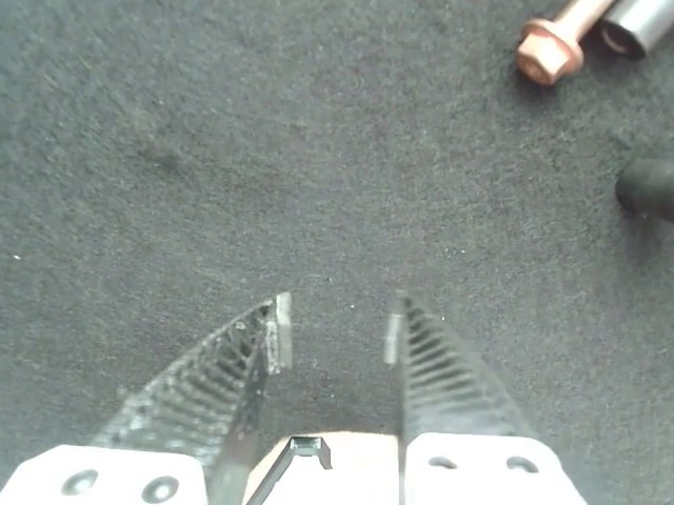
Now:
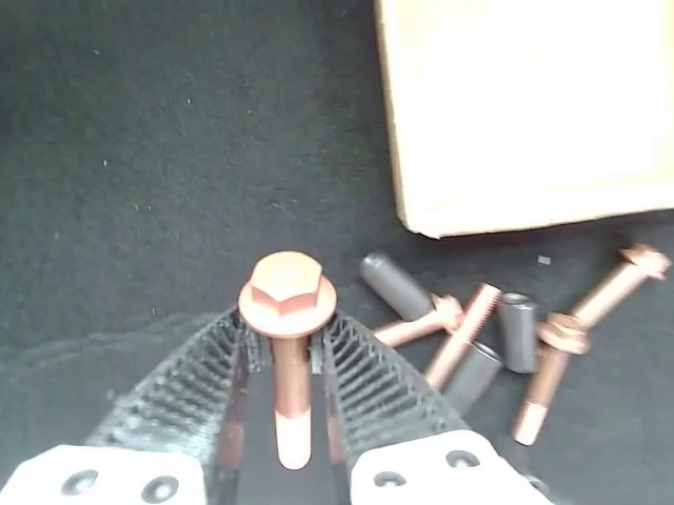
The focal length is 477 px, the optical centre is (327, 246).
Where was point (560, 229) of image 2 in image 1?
out of view
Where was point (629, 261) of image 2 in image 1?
out of view
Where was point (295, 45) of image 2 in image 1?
out of view
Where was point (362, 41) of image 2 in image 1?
out of view
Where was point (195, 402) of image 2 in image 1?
on the gripper
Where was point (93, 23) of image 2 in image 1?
out of view
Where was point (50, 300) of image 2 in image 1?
out of view
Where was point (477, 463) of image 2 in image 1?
on the gripper
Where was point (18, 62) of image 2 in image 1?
out of view
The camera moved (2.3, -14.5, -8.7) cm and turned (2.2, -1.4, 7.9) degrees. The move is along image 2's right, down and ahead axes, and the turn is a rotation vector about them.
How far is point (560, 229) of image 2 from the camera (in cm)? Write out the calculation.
In image 1: out of view, so can't triangulate
Depth by eye ≈ 21.9 cm
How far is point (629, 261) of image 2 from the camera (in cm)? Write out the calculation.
In image 1: out of view, so can't triangulate
Depth by eye ≈ 21.7 cm
